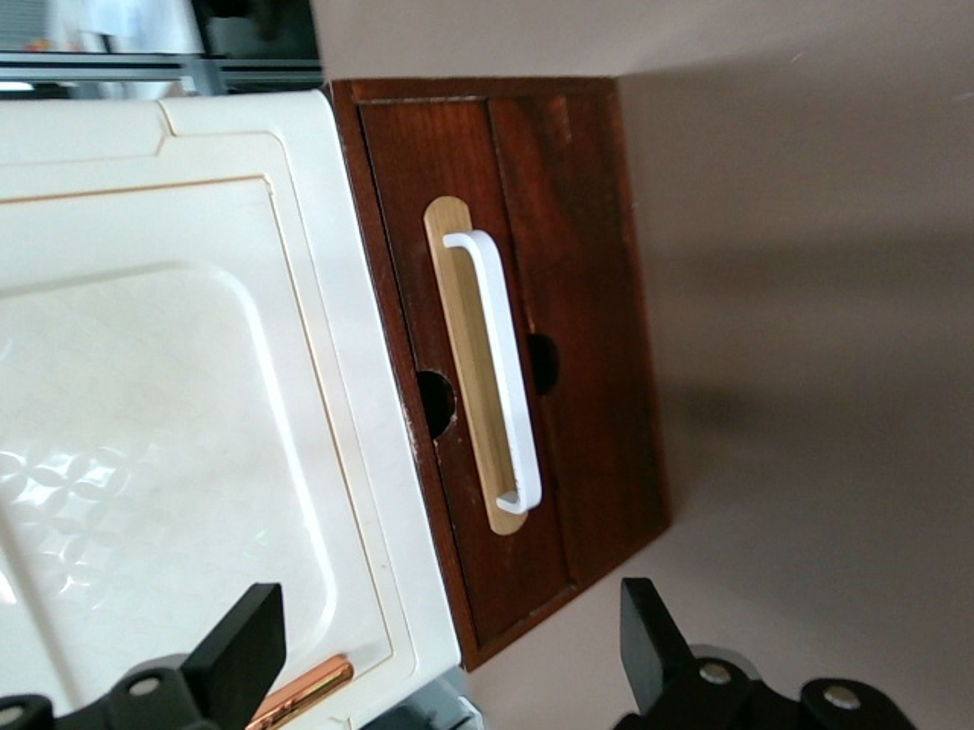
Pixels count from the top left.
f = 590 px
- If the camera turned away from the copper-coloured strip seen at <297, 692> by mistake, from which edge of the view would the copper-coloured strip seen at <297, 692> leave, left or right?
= left
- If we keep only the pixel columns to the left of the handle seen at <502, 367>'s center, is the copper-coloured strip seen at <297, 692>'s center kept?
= yes
